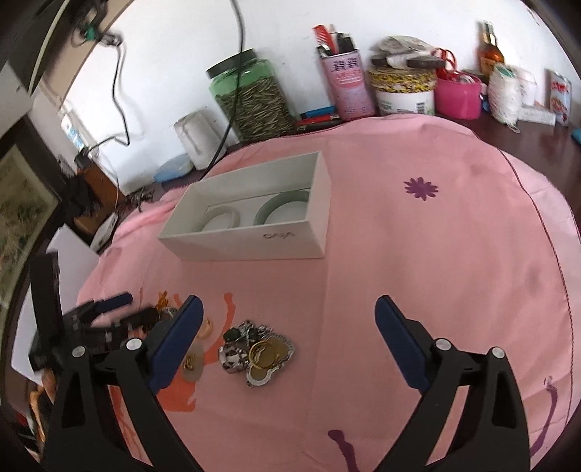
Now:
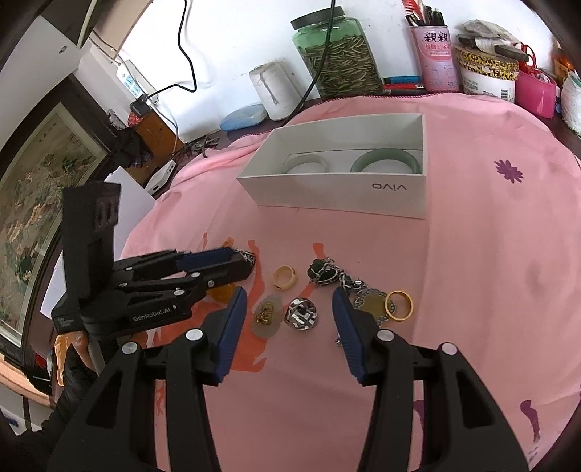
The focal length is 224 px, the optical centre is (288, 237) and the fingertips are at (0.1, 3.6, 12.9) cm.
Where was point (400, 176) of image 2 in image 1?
[285, 224]
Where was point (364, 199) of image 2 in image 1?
[263, 248]
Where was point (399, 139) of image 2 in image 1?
[302, 180]
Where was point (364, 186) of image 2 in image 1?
[258, 237]
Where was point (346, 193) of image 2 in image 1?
[245, 245]
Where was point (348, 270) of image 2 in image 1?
[253, 317]
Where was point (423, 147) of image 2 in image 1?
[311, 190]
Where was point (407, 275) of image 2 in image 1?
[305, 316]
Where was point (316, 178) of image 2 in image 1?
[220, 234]
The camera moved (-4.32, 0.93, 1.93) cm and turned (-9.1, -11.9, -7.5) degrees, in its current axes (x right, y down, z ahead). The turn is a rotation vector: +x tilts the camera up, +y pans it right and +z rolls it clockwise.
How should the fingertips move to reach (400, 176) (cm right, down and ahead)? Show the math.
Same point in image 1: (285, 224)
Lens distortion: too large to triangulate
Depth ≈ 13.4 cm
Right of the camera ≈ 7.6 cm
Down from the camera ≈ -4.2 cm
From the fingertips = (right, down, depth) - fingertips = (7.6, -4.2, 13.4) - (0.1, 3.6, 12.9) = (7.5, -7.8, 0.5) cm
Would the fingertips close on that exact spot? no
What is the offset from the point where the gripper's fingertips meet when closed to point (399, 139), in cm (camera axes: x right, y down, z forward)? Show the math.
Same point in image 1: (302, 180)
Lens distortion: too large to triangulate
Depth ≈ 19.5 cm
Right of the camera ≈ 11.4 cm
Down from the camera ≈ -10.1 cm
From the fingertips = (right, down, depth) - fingertips = (11.4, -10.1, 19.5) - (0.1, 3.6, 12.9) = (11.3, -13.7, 6.6) cm
Would the fingertips close on that exact spot? no
